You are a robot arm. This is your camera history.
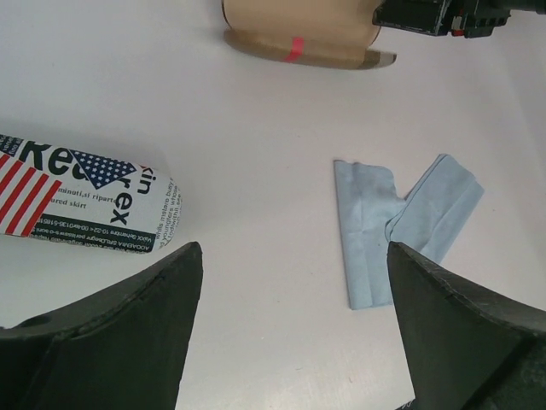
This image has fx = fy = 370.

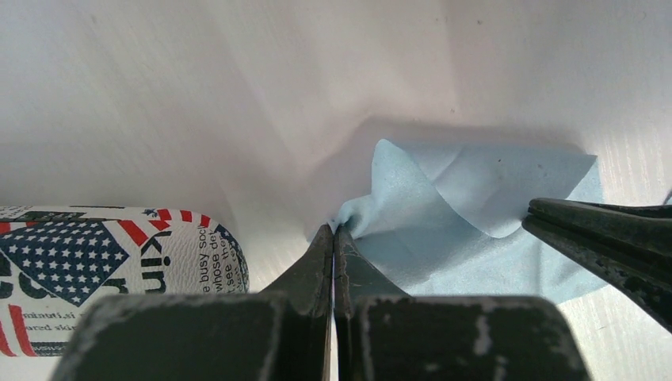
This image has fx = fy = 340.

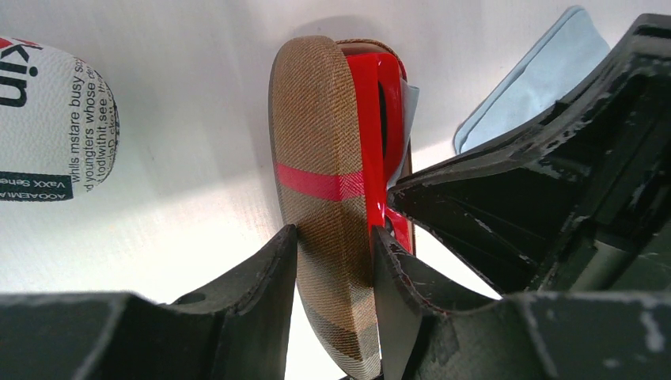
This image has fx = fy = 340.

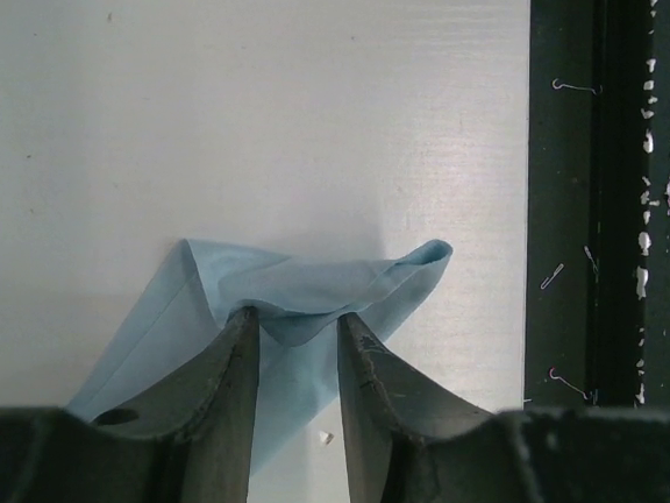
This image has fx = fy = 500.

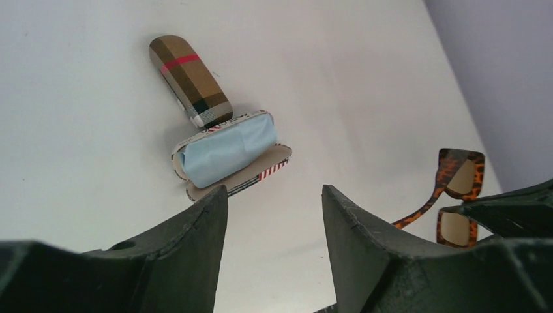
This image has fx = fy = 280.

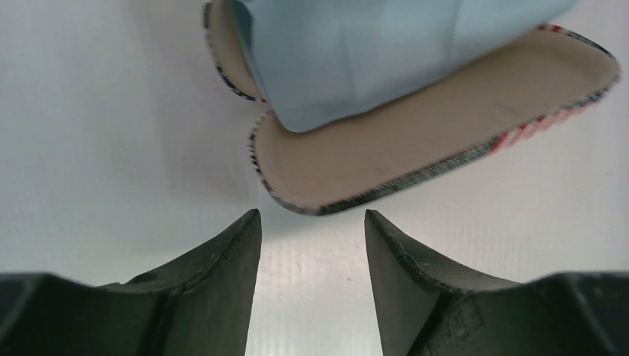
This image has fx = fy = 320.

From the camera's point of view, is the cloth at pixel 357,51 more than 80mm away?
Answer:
yep
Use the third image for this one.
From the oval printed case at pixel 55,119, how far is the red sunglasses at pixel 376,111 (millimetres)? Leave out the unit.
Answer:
125
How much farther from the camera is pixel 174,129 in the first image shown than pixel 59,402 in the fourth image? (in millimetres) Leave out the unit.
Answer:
149
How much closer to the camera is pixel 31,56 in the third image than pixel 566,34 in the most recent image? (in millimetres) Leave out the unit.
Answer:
37
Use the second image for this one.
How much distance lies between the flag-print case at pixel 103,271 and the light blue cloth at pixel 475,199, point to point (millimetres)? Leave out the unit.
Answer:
142
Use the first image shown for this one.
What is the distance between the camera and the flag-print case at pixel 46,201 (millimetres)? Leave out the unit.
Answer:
234
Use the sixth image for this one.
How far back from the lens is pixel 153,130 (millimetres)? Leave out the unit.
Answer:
142
